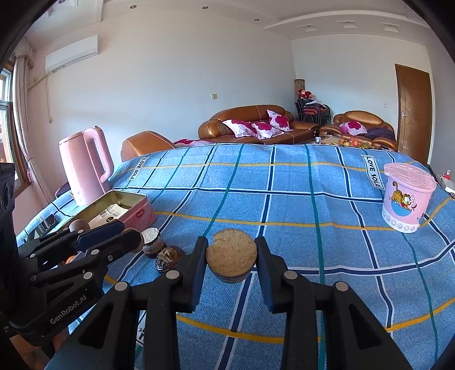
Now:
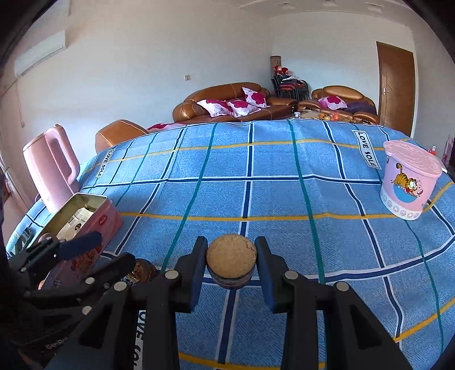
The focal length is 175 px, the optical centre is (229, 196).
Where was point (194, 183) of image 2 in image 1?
[222, 192]
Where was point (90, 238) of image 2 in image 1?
moved
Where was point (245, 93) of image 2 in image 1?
[269, 116]
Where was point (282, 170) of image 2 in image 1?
[297, 187]
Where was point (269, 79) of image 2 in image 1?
[293, 103]
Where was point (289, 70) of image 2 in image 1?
[312, 94]
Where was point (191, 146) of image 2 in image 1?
[220, 162]
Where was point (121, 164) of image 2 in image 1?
[154, 171]
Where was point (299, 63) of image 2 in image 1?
[321, 87]
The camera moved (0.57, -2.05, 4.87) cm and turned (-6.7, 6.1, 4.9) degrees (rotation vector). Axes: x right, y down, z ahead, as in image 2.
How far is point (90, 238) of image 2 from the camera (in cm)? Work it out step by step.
Same point in image 1: it moved, so can't triangulate
Depth ≈ 13.4 cm
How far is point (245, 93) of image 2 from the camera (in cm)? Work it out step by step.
Same point in image 1: (269, 116)
Lens distortion: too large to triangulate
Depth ≈ 264.4 cm
